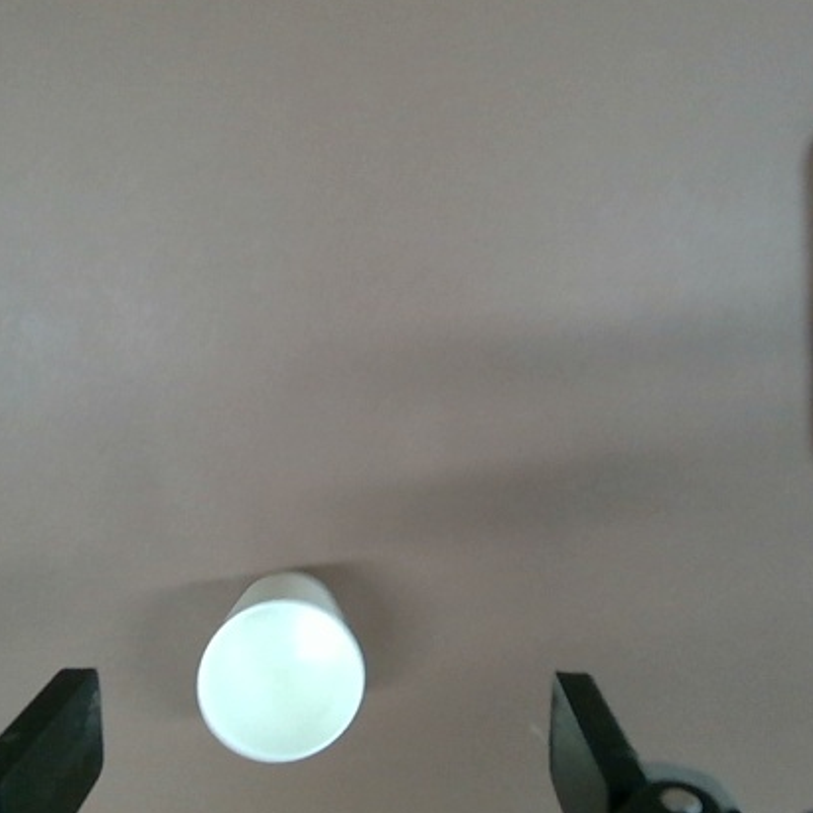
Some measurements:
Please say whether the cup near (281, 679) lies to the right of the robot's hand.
no
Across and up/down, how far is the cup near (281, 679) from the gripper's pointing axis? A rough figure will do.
32 mm left; 71 mm down
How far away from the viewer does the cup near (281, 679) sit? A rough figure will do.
349 mm
